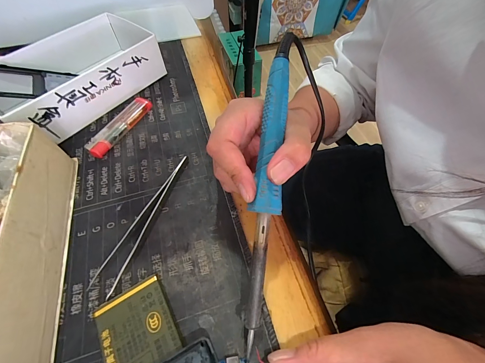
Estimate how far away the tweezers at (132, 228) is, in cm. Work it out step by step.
Edges: (186, 156), (105, 300)
Physical size parallel to the image plane ≈ 14.3 cm
Size in the image = √((186 - 105)² + (300 - 156)²) = 165 px
Focal length ≈ 250 px
Distance from the camera = focal length · physical size / size in the image = 250 · 14.3 / 165 = 21.7 cm
